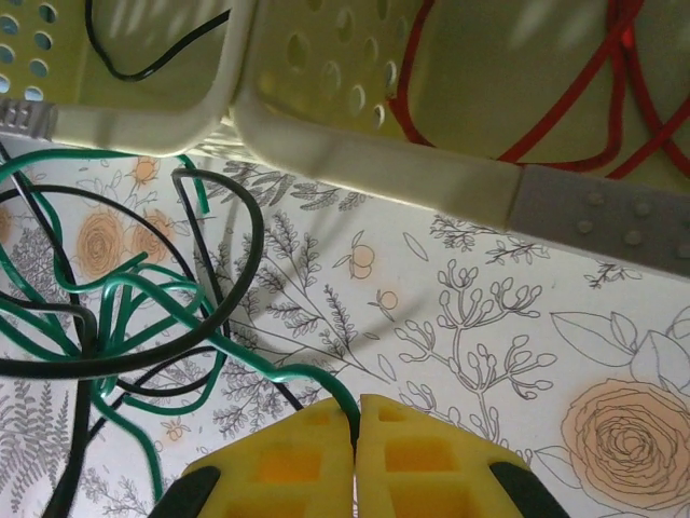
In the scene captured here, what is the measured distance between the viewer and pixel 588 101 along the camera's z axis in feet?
0.437

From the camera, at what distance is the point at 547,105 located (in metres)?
0.139

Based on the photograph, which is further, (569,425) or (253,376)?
(253,376)

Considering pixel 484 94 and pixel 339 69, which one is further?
pixel 484 94

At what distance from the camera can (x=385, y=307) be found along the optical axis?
0.535 ft

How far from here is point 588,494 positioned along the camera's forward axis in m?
0.132

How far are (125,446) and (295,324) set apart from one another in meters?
0.126

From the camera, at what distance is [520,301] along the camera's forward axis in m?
0.143

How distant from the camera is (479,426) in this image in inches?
5.79

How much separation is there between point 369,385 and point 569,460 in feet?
0.236

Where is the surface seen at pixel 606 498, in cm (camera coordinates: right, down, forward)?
(8.1, 7.5, 13.0)

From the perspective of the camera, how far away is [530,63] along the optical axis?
141mm

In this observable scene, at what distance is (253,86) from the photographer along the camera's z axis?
9.1 cm

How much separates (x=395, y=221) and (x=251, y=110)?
8.5 cm

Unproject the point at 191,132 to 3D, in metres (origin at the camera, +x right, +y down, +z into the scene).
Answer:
(-0.034, -0.028, 0.092)

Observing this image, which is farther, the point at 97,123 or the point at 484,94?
the point at 484,94

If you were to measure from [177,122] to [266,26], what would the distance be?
0.029 meters
